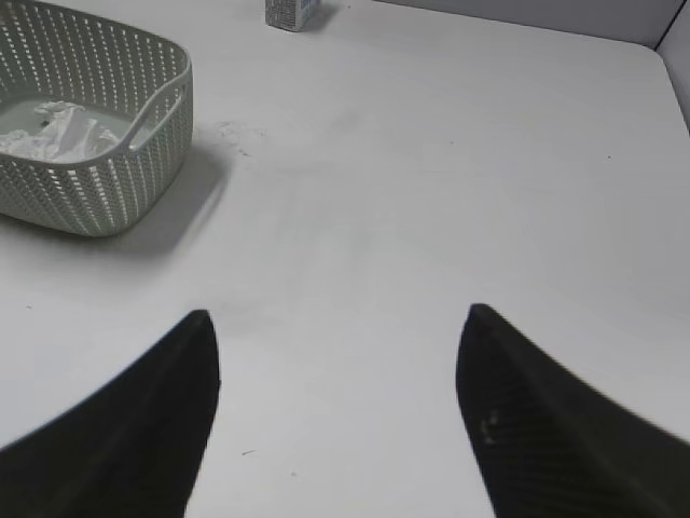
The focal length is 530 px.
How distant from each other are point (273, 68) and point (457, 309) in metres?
0.311

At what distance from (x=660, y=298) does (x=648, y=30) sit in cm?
36.1

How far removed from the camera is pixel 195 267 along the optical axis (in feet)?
1.227

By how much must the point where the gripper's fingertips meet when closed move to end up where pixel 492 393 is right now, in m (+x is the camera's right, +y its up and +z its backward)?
(0.028, -0.003, 0.021)

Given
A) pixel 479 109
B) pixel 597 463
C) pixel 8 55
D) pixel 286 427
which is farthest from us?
pixel 479 109

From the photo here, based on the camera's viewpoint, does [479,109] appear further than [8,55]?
Yes

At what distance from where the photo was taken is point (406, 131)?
19.02 inches

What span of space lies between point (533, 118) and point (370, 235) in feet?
0.727

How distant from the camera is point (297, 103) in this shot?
0.497 metres

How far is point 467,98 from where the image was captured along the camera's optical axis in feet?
1.706

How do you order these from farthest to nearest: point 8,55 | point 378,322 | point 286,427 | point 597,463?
point 8,55 > point 378,322 > point 286,427 > point 597,463

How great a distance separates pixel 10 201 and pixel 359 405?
0.850ft

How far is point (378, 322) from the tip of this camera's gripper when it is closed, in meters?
0.238

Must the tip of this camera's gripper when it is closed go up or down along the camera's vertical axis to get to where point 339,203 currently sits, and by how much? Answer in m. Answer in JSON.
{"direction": "up", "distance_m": 0.054}

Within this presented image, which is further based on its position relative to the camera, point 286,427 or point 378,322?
point 378,322

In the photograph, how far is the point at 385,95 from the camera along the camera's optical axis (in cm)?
51.5

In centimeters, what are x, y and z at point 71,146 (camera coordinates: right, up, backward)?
(-20.4, 6.9, -39.5)

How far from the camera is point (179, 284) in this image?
36.4 centimetres

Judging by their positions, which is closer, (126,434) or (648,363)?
(126,434)

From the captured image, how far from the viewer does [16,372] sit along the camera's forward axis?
31.8cm

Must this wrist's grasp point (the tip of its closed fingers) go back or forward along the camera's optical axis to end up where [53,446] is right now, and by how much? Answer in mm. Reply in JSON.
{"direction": "back", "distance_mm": 51}

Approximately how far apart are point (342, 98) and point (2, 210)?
29.4 cm

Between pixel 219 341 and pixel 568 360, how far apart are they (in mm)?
227

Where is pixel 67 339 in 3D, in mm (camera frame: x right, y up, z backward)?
(-175, -62, -334)

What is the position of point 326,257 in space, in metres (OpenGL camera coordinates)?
(-0.016, -0.013, -0.387)

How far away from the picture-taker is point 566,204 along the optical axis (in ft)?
1.435

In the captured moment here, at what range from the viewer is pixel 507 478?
0.309 ft
